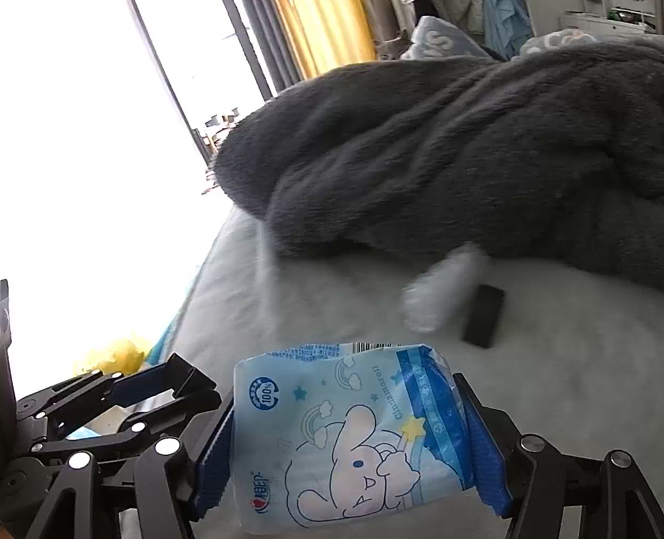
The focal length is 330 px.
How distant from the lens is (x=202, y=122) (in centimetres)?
217.8

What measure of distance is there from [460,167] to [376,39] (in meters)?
1.762

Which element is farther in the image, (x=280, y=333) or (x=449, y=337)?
(x=280, y=333)

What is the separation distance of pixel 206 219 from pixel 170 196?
309 millimetres

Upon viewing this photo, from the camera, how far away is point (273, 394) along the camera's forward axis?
91 millimetres

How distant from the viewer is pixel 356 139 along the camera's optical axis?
0.252 metres

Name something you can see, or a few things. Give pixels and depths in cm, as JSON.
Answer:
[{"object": "white bed", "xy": [592, 441], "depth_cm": 11.1}]

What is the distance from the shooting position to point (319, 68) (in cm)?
160.1

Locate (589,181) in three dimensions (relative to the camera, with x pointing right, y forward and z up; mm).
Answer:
(185, 180, 69)

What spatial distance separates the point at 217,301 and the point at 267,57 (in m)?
1.738

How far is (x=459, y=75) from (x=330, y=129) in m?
0.141

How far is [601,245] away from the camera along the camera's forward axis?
0.185 m

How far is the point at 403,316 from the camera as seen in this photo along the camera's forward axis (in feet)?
0.733

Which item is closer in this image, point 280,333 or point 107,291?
point 280,333

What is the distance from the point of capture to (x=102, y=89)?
3.962 feet

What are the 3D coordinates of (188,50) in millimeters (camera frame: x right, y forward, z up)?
(-1164, 2028, 1760)

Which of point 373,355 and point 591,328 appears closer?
point 373,355

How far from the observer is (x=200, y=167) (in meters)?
2.170
